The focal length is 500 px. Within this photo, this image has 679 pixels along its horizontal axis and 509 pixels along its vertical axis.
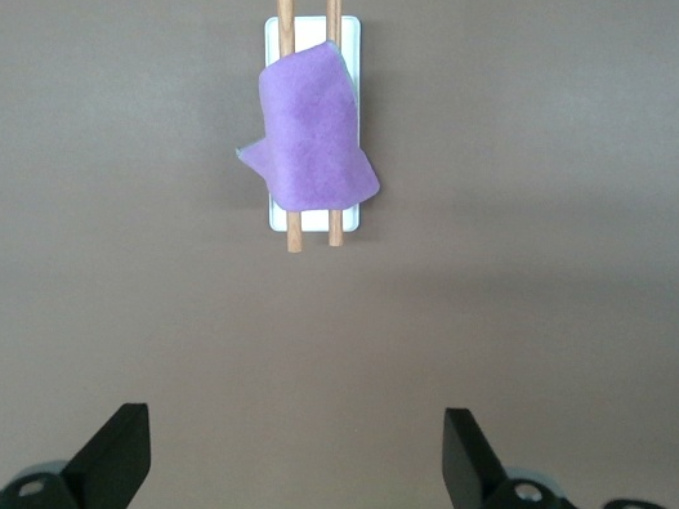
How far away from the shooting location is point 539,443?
0.656 metres

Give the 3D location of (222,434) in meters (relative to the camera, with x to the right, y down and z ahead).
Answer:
(-0.155, 0.238, 0.658)

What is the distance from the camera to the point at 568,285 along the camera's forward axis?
613 mm

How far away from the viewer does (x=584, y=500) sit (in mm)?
673

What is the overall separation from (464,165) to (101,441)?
52.7cm

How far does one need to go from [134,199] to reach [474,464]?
56.5 cm

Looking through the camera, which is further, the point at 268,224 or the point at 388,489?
the point at 388,489

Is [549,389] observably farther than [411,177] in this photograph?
Yes

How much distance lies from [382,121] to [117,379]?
1.532 feet

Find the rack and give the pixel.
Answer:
(348, 28)

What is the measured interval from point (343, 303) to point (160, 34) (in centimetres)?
38.0

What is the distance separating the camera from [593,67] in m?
0.562

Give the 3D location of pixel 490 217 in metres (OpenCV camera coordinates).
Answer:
(0.179, -0.045, 0.597)

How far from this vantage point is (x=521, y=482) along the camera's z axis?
4.28 inches

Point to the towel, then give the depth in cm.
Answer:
(311, 132), 44.7 cm

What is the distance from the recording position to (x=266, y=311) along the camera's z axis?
0.623 meters

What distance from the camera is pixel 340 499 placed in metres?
0.675

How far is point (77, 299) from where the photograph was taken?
24.49 inches

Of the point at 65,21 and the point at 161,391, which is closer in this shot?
the point at 65,21
